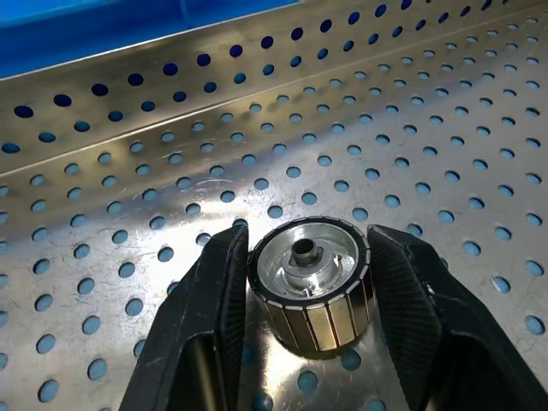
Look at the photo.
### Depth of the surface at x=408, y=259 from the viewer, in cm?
7.5

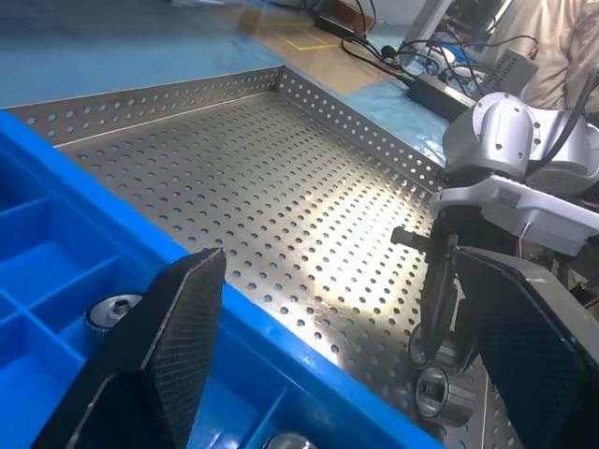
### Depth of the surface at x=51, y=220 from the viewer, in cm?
20.5

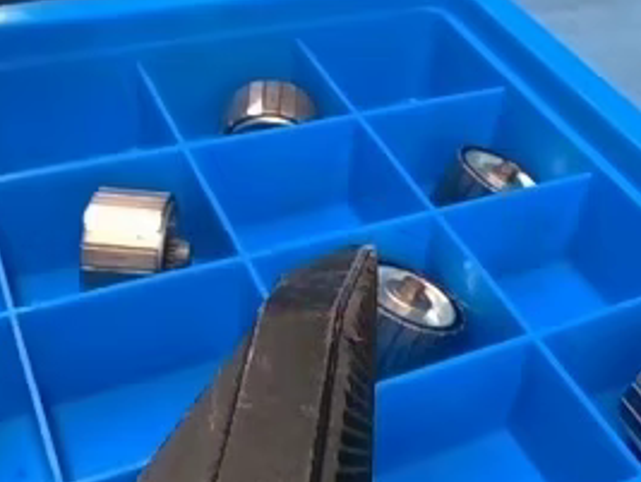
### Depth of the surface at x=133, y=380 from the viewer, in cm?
24.2

